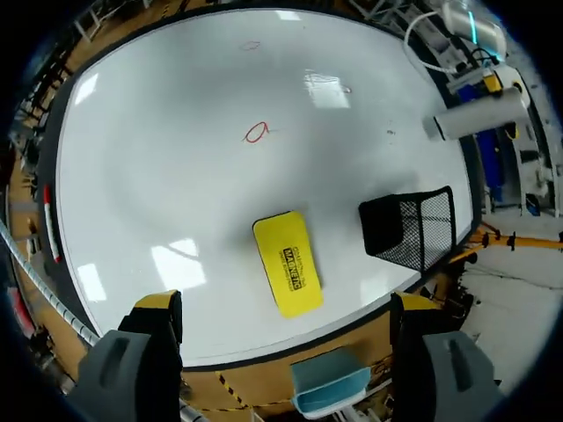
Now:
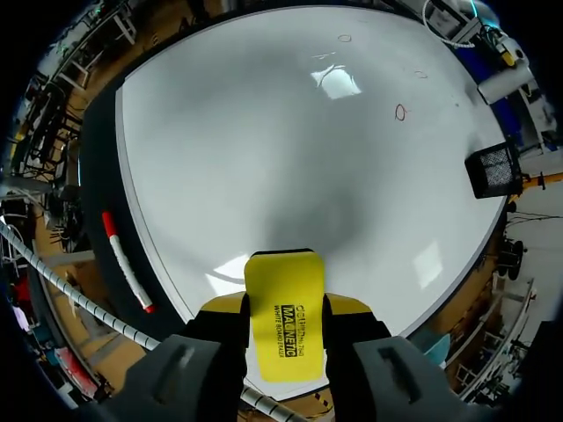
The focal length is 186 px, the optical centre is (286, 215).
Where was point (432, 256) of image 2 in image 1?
[249, 301]
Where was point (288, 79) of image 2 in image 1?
[156, 98]
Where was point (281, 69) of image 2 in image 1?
[158, 87]
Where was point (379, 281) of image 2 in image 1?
hidden
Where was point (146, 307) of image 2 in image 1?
[55, 258]
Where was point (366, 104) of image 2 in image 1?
[211, 122]
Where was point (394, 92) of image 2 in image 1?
[266, 107]
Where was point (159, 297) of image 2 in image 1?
[62, 254]
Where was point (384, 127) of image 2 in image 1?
[219, 149]
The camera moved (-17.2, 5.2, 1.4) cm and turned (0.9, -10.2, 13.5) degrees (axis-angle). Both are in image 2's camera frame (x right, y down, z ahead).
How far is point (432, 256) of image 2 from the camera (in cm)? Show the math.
Match in image 1: (249, 301)
Lens distortion: too large to triangulate
Depth by eye ≈ 18.0 cm
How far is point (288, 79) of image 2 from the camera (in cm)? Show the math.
Match in image 1: (156, 98)
Lens distortion: too large to triangulate
Depth by eye ≈ 17.9 cm
